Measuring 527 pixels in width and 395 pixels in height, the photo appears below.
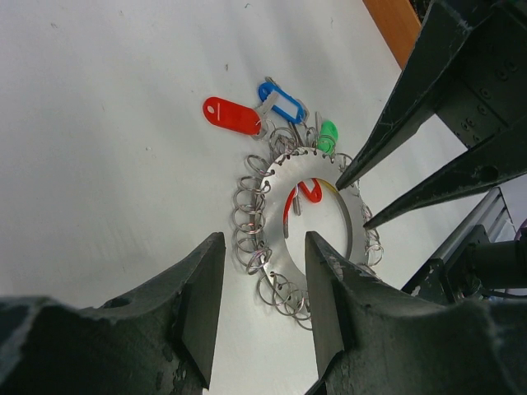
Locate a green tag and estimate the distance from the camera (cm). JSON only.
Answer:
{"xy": [329, 132], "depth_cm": 31.0}

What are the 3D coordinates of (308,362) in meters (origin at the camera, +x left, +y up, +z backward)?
(-0.030, -0.121, -0.233)

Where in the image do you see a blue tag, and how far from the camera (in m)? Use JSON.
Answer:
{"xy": [280, 100], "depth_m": 0.278}

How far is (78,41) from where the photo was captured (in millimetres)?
182

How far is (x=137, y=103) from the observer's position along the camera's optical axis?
0.196 meters

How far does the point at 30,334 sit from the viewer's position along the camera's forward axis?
0.105 ft

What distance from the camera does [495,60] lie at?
13.0cm

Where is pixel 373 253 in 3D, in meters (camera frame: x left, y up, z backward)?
(-0.104, -0.057, -0.320)

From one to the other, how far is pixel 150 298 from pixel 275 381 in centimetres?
16.9

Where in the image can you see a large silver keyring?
[273, 216]

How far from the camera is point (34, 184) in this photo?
0.497ft

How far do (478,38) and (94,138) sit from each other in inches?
7.46

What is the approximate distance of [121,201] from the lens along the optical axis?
176 millimetres

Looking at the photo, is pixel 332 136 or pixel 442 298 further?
pixel 442 298

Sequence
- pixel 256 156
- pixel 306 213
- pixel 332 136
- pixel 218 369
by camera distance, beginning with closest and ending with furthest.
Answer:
pixel 218 369
pixel 256 156
pixel 306 213
pixel 332 136

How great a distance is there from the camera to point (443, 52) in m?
0.131

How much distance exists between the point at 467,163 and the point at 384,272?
202 millimetres

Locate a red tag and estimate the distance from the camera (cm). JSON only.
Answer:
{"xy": [232, 115], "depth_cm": 24.0}

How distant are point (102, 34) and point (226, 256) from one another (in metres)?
0.156

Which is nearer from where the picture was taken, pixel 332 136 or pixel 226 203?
pixel 226 203

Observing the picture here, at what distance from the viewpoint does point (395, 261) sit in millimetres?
342
